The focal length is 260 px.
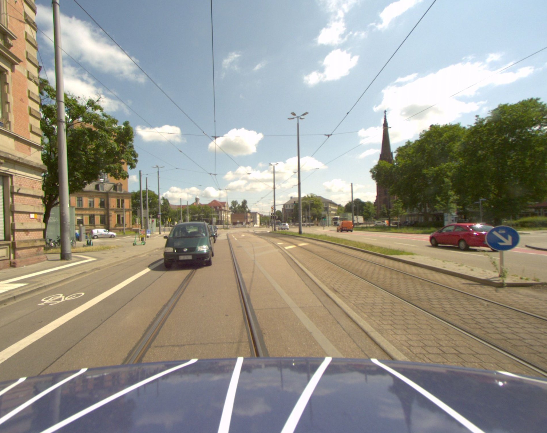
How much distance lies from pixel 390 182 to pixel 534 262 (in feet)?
182

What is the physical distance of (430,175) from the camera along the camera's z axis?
1924 inches

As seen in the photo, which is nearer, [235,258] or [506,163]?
[235,258]

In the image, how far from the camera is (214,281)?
7.40 m

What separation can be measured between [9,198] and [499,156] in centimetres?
5485

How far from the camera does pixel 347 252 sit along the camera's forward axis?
14.0 m

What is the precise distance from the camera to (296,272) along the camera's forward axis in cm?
850

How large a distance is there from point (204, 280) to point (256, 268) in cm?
236

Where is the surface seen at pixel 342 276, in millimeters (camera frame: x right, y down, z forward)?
(1910, 1751, 7741)

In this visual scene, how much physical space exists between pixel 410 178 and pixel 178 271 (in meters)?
53.4

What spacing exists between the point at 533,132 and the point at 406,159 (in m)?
19.7

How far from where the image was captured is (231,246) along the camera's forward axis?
63.6 feet

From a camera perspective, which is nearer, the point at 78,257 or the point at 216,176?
the point at 78,257

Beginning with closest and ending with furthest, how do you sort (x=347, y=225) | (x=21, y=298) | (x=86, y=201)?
(x=21, y=298) → (x=347, y=225) → (x=86, y=201)

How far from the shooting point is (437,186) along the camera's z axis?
53141mm

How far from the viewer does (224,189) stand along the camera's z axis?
29.0 metres

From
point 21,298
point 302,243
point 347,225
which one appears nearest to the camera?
point 21,298

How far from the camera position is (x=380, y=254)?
486 inches

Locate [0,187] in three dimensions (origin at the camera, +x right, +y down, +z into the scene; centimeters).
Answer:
(-972, -104, 809)

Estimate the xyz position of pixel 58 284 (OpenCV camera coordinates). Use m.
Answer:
(-6.29, 1.97, 6.76)

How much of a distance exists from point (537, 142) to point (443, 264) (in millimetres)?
45161

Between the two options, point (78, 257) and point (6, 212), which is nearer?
point (6, 212)

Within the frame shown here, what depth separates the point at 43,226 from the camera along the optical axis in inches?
385
